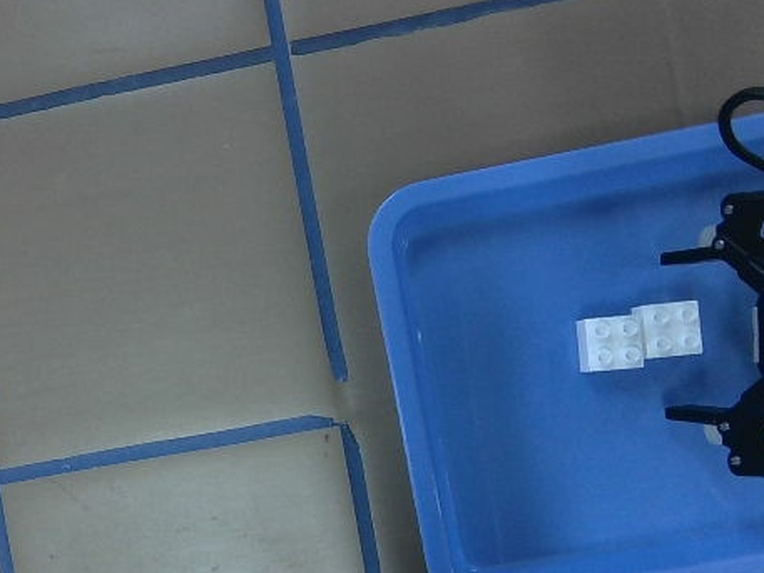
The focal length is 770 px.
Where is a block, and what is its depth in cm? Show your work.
Location: (607, 339)
Edge pixels: (579, 346), (641, 340)
Size in pixels = sqrt((641 - 579)**2 + (346 - 340)**2) = 62 px
Real size ~ 3.6 cm
Depth = focal length * real size / size in pixels = 770 * 3.6 / 62 = 44.7 cm
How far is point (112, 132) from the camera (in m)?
0.513
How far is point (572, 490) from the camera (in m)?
0.488
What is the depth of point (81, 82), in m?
0.515
